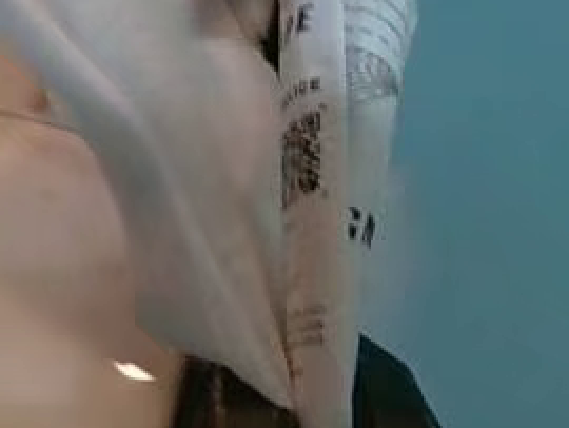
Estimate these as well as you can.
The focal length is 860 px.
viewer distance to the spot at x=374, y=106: 9.3 centimeters
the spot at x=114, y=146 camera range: 9.3 centimeters
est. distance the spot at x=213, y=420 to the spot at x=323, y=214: 2.3 centimeters
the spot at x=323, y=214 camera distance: 8.4 centimeters
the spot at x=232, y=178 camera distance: 9.3 centimeters
